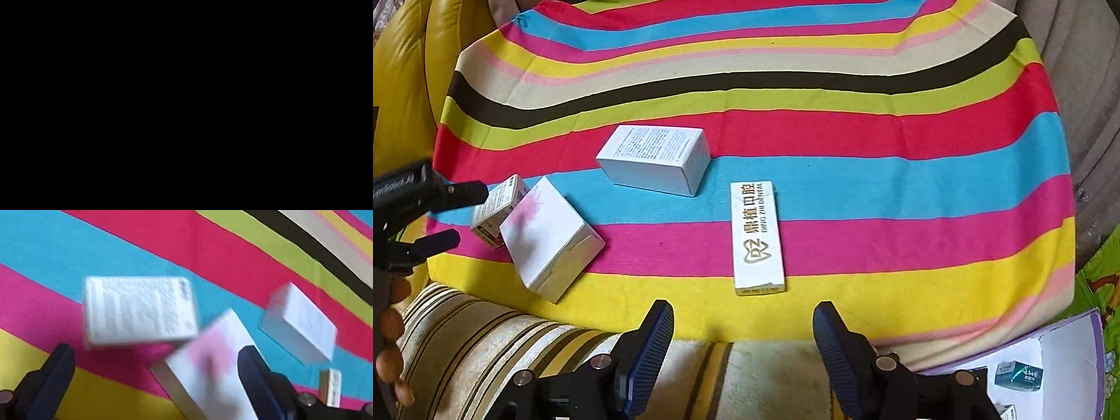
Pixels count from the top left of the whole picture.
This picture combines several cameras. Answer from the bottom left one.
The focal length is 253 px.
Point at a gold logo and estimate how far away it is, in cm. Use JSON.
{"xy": [331, 386], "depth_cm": 21.2}
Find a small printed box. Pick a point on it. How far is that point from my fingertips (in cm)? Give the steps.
Where the fingertips would meet: pixel (156, 347), depth ≈ 13.1 cm
Small printed box: pixel (138, 310), depth ≈ 14.4 cm
Ahead = object depth − fingertip depth = 14.4 − 13.1 = 1.3 cm
Right of the fingertips ≈ -1.0 cm
Down from the fingertips ≈ -1.8 cm
Straight-line distance = √(ahead² + right² + down²) = √(1.3² + (-1.0)² + (-1.8)²) = 2.4 cm
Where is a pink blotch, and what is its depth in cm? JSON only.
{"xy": [212, 352], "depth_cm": 15.7}
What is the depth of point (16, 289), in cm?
16.0
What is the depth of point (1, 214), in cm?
17.2
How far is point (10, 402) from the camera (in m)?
0.068
